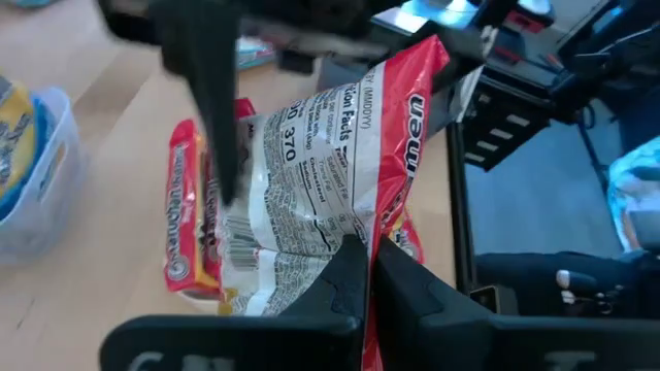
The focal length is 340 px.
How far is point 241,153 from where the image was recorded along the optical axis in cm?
14.3

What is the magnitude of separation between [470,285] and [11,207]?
43.3 centimetres

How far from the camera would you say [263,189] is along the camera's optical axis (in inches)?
5.21

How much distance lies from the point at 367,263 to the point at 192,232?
6.75 inches

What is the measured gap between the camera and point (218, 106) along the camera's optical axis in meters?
0.137

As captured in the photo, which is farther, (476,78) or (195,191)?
(476,78)

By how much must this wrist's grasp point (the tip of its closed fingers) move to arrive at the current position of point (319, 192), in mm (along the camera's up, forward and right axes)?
(18, 5, -15)

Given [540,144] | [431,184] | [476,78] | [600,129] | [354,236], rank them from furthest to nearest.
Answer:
1. [600,129]
2. [540,144]
3. [476,78]
4. [431,184]
5. [354,236]

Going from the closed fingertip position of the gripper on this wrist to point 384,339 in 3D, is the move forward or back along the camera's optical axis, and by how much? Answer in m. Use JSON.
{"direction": "back", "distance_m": 0.027}

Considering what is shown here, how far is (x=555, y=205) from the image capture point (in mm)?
1849

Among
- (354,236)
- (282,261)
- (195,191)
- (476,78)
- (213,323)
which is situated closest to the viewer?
(213,323)

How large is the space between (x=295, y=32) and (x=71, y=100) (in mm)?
339

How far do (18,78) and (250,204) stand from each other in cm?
40.1

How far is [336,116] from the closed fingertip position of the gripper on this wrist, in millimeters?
44

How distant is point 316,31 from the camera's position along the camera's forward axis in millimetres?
166

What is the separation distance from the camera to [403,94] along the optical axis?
104 millimetres

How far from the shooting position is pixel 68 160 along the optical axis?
0.284 meters

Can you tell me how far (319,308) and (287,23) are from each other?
14.3cm

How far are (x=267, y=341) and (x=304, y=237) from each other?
86 mm

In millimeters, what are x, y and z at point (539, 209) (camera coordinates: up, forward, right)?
(-112, 1787, 1116)

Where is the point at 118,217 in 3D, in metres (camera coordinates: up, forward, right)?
(-0.028, 0.320, -0.208)

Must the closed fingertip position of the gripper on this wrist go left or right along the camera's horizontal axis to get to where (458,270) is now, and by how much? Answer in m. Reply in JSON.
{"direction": "right", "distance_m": 0.145}

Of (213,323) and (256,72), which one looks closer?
(213,323)

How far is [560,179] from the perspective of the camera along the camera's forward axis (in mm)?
1984

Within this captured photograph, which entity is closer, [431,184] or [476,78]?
[431,184]

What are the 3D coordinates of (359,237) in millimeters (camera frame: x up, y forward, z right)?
(-15, 103, 8)

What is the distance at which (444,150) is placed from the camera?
521 millimetres
